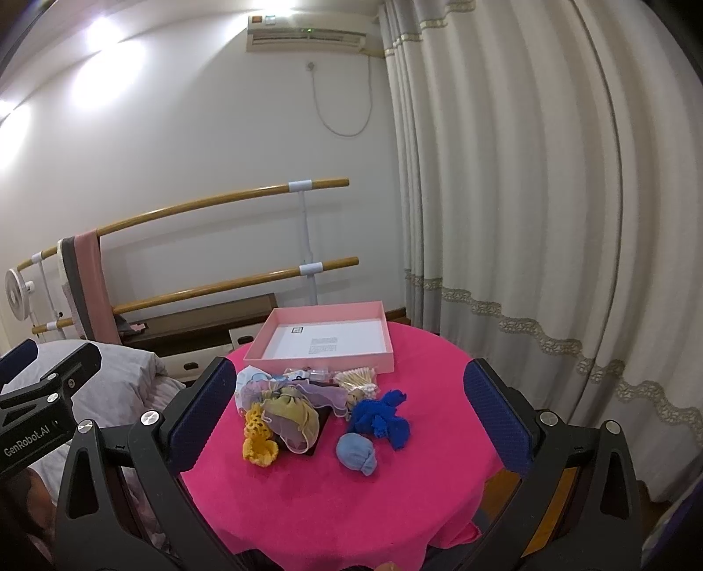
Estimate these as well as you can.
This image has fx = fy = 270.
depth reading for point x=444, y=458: 0.32 m
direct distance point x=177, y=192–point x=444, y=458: 2.03 m
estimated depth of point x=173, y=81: 1.29 m
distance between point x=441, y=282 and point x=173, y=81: 2.56 m
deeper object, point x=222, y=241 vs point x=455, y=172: Point x=222, y=241
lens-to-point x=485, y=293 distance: 1.41 m
